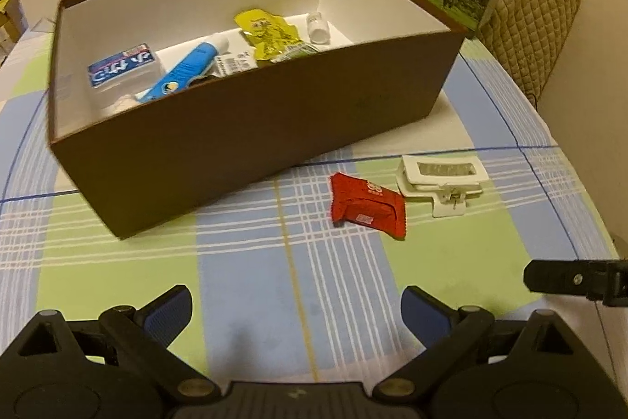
To have a horizontal scan of the image reach the white clip located at (441, 181) only after the blue tube located at (188, 68), should it begin at the right or left edge?
left
Were this image turned on its side counterclockwise, would the white clip located at (441, 181) be shown below or above the yellow packet located at (266, 31)?
above
Pushing the red packet located at (367, 206) away from the blue tube located at (188, 68): left or right, camera view?
right
